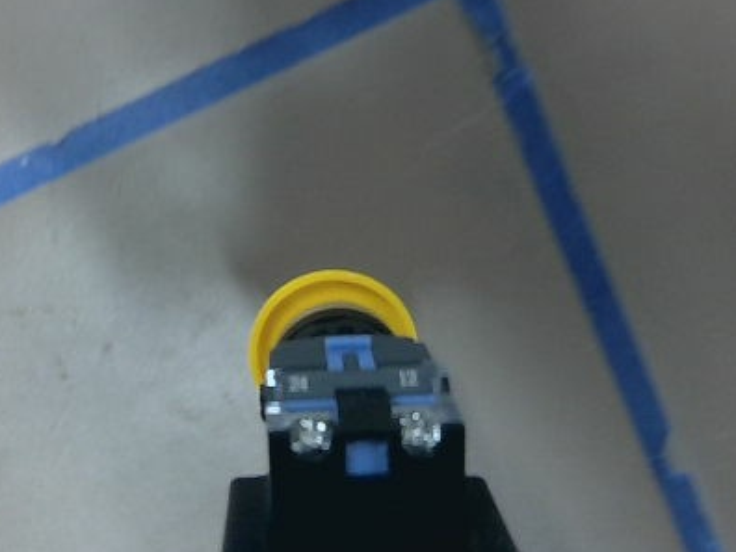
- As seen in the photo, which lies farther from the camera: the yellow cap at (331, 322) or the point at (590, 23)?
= point at (590, 23)
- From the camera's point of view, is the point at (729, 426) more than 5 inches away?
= Yep
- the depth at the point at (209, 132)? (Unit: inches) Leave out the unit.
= 9.0
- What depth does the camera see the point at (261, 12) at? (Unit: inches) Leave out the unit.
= 8.8
